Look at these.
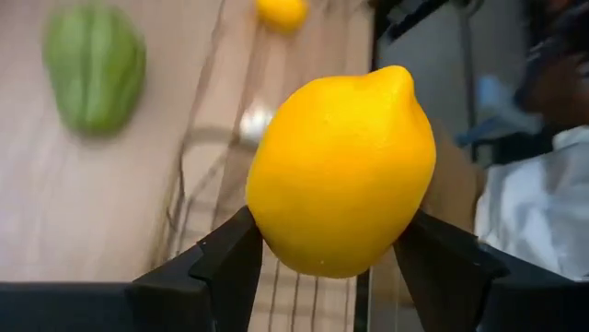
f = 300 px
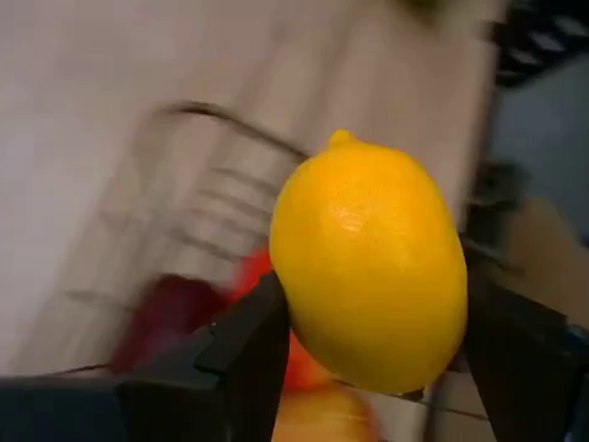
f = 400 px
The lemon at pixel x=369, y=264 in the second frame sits 8.1 cm from the camera.
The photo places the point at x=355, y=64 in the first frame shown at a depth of 44.4 cm.
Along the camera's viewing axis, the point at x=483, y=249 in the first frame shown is 6.9 cm out.
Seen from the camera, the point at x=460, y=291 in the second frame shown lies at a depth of 8.5 cm.
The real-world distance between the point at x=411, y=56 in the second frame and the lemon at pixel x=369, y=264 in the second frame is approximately 37.2 cm.
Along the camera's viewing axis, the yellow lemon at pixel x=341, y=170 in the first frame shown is 7.5 cm out.
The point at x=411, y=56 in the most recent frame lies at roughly 39.2 cm from the camera.
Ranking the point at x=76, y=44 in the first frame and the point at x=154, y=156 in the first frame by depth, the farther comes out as the point at x=154, y=156 in the first frame.
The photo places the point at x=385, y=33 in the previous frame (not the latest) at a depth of 51.9 cm.
